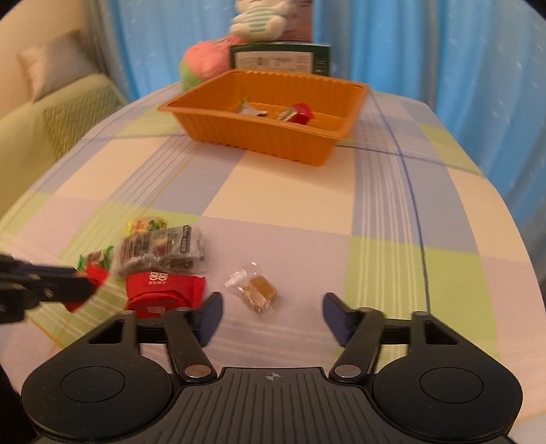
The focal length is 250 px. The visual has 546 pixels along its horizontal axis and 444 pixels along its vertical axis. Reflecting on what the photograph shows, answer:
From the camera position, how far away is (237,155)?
0.326 metres

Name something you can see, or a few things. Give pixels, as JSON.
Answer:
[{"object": "clear-wrapped brown candy", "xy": [257, 290]}]

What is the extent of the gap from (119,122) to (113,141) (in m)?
0.113

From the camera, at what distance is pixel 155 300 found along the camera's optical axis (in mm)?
160

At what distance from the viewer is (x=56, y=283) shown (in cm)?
11.5

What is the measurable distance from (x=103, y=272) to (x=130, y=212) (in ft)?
0.361

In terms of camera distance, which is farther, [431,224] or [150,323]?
[431,224]

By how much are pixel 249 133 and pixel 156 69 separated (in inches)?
45.55

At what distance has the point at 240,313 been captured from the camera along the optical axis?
17.9 centimetres

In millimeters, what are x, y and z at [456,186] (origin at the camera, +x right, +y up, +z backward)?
(253, 68, -281)

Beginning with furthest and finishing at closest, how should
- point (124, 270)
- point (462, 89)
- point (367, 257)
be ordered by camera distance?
point (462, 89) > point (367, 257) > point (124, 270)

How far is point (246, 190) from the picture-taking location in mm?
275

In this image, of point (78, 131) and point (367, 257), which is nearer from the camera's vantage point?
point (367, 257)

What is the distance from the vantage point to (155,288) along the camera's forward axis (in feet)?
0.529

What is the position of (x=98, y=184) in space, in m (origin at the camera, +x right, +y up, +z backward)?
(-0.253, 0.075, -0.302)

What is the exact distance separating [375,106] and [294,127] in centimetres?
35.2

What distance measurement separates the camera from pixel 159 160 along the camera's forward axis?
0.332 m

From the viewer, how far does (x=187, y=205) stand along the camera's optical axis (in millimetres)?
262
